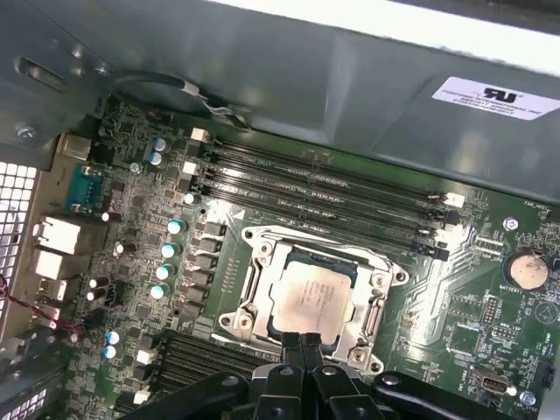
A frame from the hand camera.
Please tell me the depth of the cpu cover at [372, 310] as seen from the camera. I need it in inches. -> Around 7.9 inches.
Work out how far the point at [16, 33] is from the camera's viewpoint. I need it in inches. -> Around 5.0 inches.
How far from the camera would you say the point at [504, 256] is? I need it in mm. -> Around 200 millimetres.
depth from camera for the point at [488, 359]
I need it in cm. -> Around 20.1 centimetres.
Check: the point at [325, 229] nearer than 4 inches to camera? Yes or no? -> No.
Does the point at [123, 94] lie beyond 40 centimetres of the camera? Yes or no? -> No.
